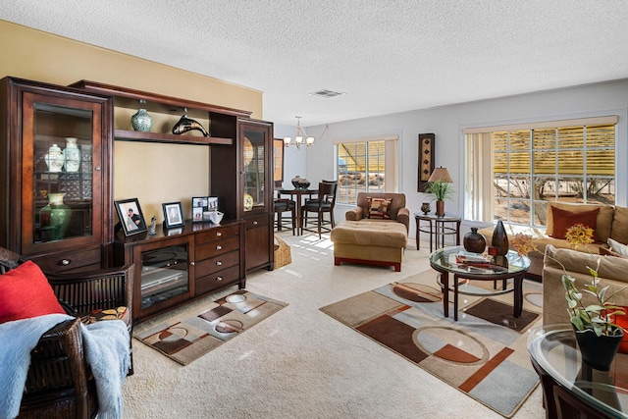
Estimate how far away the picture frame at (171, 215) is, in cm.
328.3
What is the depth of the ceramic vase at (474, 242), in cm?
316.0
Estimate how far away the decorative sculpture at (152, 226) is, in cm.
292.8
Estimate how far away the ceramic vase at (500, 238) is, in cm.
309.8
